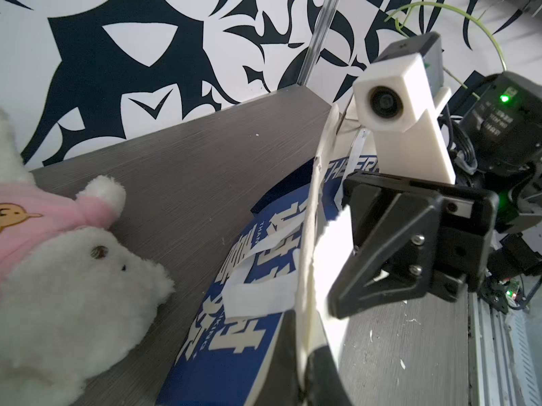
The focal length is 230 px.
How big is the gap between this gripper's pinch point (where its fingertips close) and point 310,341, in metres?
0.024

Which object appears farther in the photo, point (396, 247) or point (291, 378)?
point (396, 247)

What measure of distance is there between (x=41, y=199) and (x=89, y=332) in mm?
150

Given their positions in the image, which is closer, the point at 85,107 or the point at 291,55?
the point at 85,107

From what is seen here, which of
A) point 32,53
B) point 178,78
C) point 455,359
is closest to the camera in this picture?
point 32,53

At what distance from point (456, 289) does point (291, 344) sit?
123 millimetres

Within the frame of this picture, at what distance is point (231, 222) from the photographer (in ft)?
1.322

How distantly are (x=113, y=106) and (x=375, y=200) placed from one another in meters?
0.443

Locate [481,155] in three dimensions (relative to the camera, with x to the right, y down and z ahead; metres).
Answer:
(0.156, -0.033, 0.150)

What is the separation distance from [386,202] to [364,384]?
29.5 centimetres

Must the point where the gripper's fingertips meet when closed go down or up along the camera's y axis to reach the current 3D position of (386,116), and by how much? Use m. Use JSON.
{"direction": "up", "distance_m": 0.092}

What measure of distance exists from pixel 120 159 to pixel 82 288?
0.272 metres

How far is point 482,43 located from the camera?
1.747 ft

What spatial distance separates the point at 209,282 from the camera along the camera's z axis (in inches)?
13.22

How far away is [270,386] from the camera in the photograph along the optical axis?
61 millimetres

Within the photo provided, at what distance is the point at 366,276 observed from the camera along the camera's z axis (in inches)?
4.36

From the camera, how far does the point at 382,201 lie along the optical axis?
0.145m

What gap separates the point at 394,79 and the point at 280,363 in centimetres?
11.9

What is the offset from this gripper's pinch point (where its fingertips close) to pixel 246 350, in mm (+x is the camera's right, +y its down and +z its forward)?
(-25, 35, 45)

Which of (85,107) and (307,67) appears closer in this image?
(85,107)

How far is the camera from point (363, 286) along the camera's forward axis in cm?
11.3

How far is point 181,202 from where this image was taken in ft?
1.310

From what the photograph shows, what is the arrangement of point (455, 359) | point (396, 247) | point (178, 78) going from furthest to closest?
point (178, 78)
point (455, 359)
point (396, 247)

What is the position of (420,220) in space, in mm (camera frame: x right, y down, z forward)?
(82, 9, 116)

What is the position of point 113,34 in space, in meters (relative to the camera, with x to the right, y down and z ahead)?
(-0.221, -0.227, 0.345)

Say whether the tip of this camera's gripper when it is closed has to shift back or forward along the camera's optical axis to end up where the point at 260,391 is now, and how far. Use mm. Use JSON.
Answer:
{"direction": "back", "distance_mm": 36}

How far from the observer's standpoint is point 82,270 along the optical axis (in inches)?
8.18
